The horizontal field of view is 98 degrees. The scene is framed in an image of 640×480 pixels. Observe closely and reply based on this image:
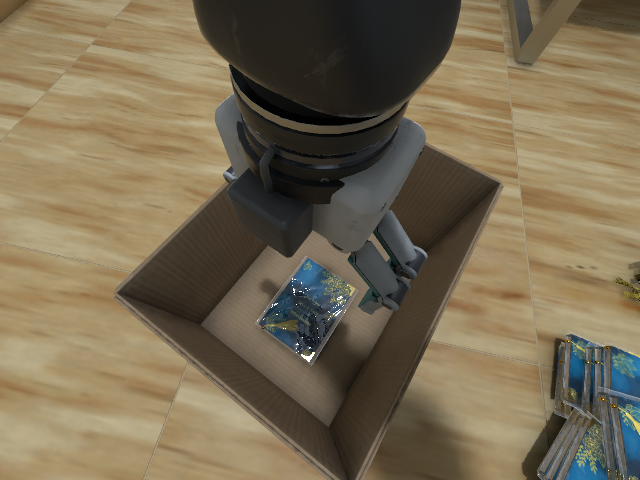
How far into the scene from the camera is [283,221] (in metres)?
0.108

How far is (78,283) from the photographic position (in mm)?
513

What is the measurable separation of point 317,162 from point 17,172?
2.771 ft

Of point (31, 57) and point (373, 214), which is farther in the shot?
point (31, 57)

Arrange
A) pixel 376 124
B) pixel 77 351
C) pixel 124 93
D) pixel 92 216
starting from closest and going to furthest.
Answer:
1. pixel 376 124
2. pixel 77 351
3. pixel 92 216
4. pixel 124 93

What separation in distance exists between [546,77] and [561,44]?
0.657ft

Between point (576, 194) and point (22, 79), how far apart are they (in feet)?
4.651

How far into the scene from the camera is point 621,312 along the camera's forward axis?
1.765ft

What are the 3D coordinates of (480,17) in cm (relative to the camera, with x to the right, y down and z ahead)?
(54.7, -75.9, 94.4)

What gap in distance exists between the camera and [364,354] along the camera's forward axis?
48.1 centimetres

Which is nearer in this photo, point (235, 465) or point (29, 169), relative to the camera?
point (235, 465)

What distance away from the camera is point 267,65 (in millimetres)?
66

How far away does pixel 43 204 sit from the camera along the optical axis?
1.892 ft

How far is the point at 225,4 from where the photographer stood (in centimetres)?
6.1

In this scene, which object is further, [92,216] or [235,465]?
[92,216]

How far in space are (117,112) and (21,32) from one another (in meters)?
0.469

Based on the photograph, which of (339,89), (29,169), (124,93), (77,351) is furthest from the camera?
(124,93)

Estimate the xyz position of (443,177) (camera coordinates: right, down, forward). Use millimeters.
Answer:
(177, -89, 396)

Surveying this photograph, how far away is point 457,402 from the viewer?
0.461 meters

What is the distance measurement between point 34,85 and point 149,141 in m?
0.377

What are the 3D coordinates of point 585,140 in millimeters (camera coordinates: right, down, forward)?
(696, -261, 726)

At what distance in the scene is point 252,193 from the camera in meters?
0.113

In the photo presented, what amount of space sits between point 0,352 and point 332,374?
1.818ft
